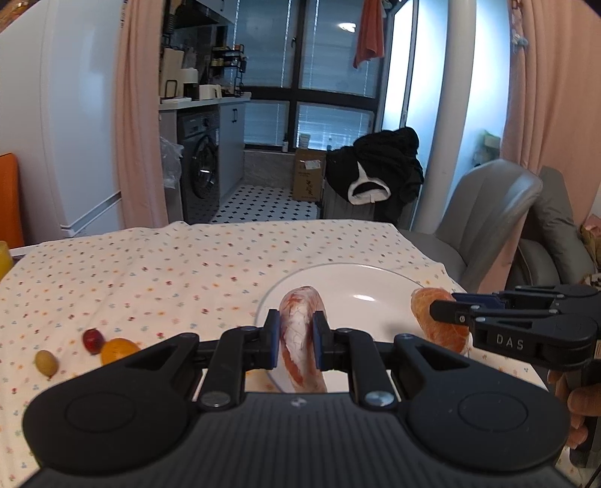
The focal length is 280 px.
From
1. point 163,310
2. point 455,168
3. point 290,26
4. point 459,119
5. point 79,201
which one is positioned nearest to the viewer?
point 163,310

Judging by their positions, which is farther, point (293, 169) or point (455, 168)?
point (293, 169)

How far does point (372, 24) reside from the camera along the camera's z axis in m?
1.42

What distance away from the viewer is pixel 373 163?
3.610 feet

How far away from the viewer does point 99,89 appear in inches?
27.00

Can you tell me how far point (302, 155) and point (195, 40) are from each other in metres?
1.62

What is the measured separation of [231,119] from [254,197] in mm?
744

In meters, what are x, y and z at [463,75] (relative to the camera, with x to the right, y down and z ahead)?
(0.697, -0.743, 0.852)

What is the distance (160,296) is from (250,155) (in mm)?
2554

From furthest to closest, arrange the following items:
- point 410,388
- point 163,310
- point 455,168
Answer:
point 455,168 → point 163,310 → point 410,388

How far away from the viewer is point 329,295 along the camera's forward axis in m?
0.31

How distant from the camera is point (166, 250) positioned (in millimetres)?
387

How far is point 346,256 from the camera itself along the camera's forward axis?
41.8 cm

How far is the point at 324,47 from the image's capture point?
2116 mm

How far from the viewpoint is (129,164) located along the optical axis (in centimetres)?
95.5

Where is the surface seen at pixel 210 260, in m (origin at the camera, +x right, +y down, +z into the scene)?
(-0.121, 0.013, 0.373)

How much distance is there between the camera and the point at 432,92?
1152 mm

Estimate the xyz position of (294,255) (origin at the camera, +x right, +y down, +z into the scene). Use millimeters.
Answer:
(-6, 7, 409)

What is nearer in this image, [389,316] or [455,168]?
[389,316]

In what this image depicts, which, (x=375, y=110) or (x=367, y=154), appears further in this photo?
(x=375, y=110)

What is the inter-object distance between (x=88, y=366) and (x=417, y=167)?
1236 mm

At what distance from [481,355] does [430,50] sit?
5.269 ft

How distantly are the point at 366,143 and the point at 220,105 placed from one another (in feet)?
4.12
